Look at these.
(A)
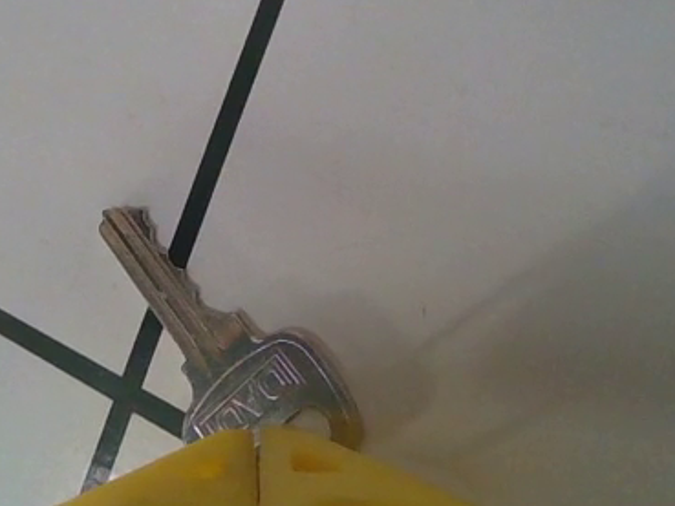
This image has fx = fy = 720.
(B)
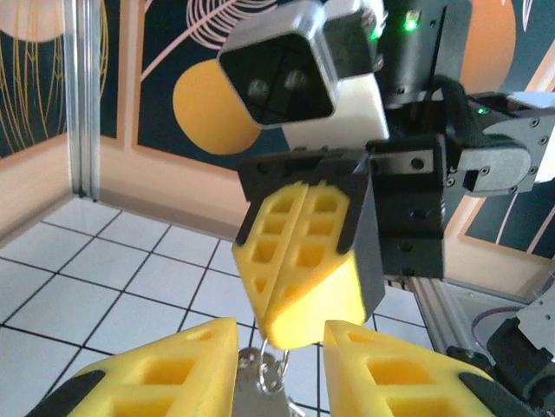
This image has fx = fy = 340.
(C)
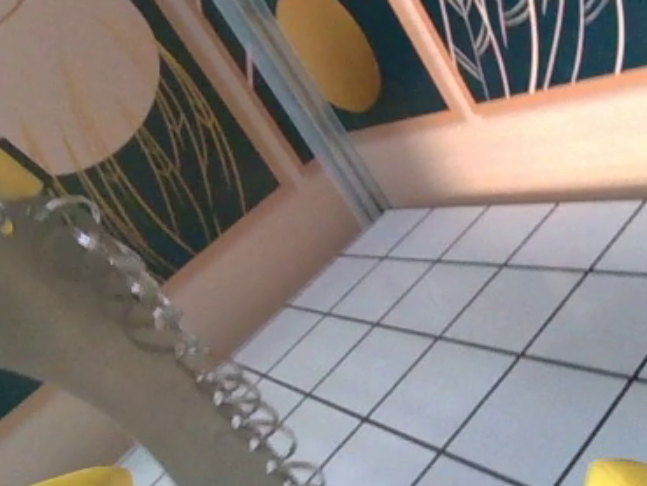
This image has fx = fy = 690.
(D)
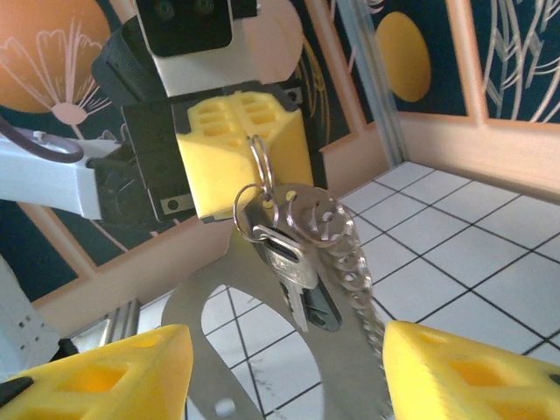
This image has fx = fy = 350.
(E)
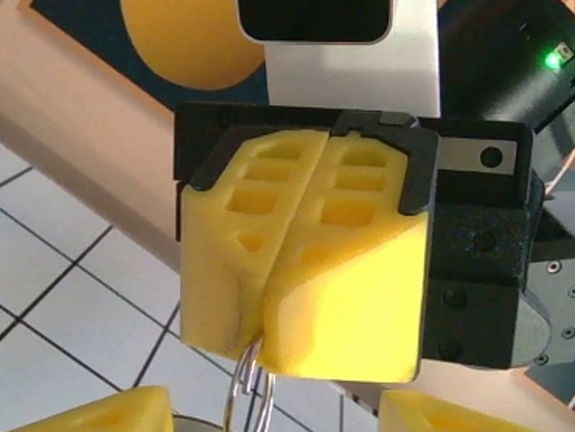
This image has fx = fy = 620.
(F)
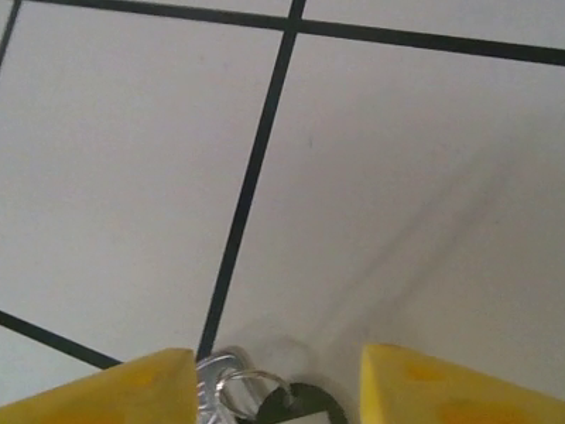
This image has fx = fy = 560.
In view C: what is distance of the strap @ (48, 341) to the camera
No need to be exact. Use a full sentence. The camera sees the strap @ (48, 341) at a depth of 17 cm.
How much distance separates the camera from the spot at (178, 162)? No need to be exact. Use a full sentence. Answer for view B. In camera coordinates, the spot at (178, 162) has a depth of 70 cm.
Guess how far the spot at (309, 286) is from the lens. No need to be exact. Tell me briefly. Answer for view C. The scene depth at the spot at (309, 286) is 88 cm.
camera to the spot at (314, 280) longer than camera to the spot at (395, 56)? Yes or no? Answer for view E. no
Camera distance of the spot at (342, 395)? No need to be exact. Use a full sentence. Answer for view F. The camera is separated from the spot at (342, 395) by 13 cm.
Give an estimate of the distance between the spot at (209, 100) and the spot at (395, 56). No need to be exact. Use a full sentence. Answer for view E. From the spot at (209, 100) to the spot at (395, 56) it is 51 cm.
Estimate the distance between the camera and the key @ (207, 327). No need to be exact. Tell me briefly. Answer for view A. The key @ (207, 327) appears at a camera distance of 11 cm.
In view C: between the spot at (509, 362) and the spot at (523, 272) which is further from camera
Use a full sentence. Given the spot at (509, 362) and the spot at (523, 272), the farther one from the lens is the spot at (523, 272).
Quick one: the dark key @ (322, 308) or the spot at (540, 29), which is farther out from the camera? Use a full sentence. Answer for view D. Between the spot at (540, 29) and the dark key @ (322, 308), the more distant from the lens is the spot at (540, 29).
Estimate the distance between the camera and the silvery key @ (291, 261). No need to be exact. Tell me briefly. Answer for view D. The depth of the silvery key @ (291, 261) is 11 cm.
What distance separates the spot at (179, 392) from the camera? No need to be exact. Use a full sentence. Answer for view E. The spot at (179, 392) appears at a camera distance of 50 cm.
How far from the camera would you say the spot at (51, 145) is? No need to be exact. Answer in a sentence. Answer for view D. The camera's distance to the spot at (51, 145) comes out to 29 cm.
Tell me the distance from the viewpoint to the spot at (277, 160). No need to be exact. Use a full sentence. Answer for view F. The camera is separated from the spot at (277, 160) by 14 cm.
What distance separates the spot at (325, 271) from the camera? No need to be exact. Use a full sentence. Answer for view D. Relative to the camera, the spot at (325, 271) sits at a depth of 12 cm.
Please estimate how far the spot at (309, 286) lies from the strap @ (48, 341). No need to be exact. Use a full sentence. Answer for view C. The actual distance between the spot at (309, 286) and the strap @ (48, 341) is close to 71 cm.
